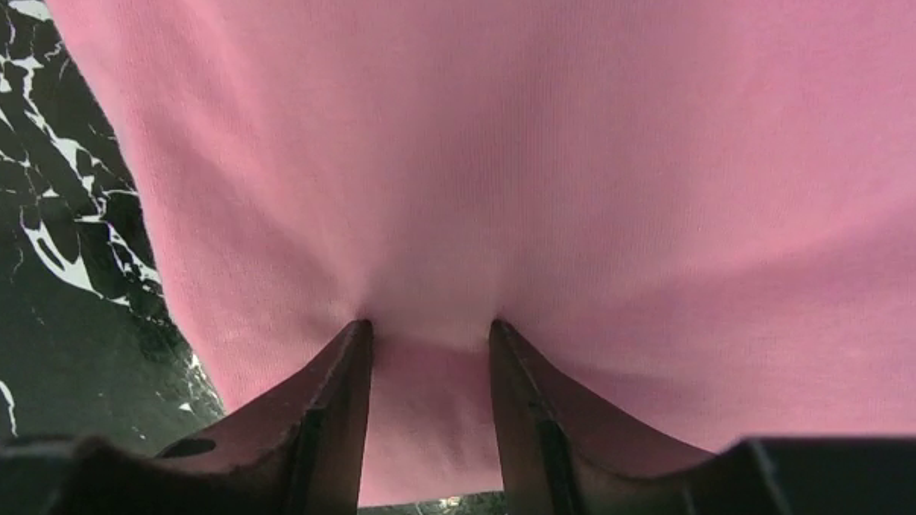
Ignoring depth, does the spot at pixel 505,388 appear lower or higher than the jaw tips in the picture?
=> lower
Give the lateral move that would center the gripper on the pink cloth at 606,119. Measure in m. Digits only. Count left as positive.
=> -0.039
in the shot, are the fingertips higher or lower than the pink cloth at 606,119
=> lower
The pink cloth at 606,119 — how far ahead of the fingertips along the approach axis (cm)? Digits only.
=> 2.4
